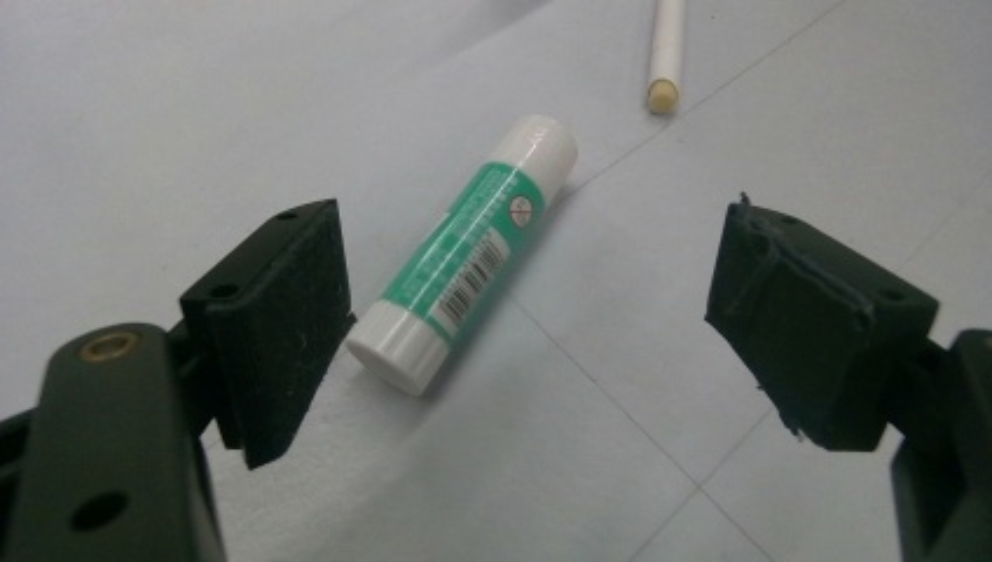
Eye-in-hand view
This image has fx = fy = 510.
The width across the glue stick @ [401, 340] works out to 2 cm.
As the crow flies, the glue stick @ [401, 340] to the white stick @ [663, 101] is 14 cm.
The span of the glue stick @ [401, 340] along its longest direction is 10 cm.
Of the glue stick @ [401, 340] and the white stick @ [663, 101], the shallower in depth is the glue stick.
